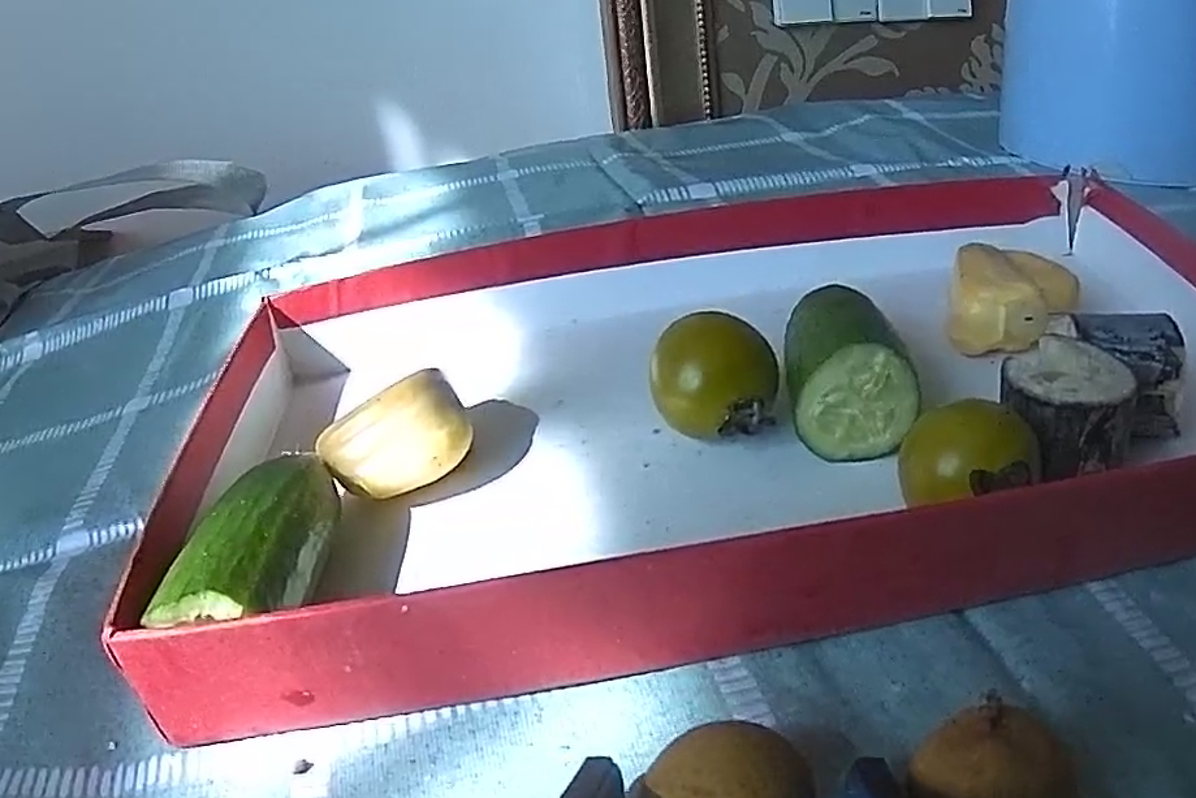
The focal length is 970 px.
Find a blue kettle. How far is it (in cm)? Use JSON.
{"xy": [1135, 65], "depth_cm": 45.2}
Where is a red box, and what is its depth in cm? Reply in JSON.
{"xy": [673, 582], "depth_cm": 18.3}
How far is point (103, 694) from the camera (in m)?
0.20
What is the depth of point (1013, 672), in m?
0.20
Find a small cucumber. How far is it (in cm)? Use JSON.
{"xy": [853, 383], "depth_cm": 24.4}
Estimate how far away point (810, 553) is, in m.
0.19
